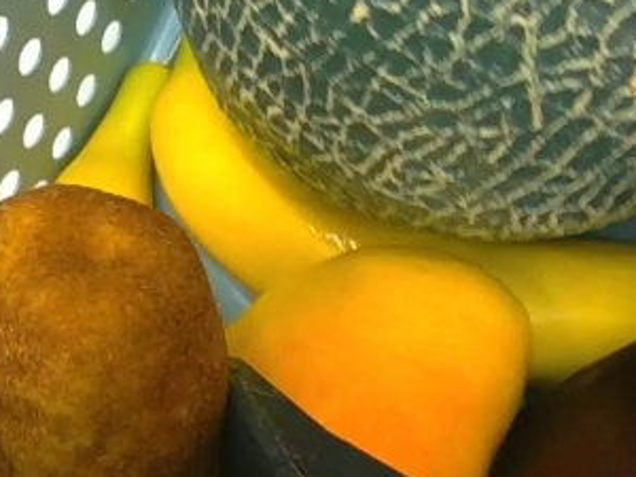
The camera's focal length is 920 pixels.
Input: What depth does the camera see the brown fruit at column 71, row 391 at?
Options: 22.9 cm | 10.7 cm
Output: 10.7 cm
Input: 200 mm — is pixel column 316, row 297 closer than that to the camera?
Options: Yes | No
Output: Yes
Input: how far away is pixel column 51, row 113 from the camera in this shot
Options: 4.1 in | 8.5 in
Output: 8.5 in
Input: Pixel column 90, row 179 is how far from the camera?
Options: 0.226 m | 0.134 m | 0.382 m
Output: 0.226 m
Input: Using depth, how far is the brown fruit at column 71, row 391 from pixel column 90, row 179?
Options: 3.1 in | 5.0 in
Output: 5.0 in
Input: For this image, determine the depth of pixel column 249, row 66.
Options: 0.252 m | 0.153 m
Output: 0.153 m
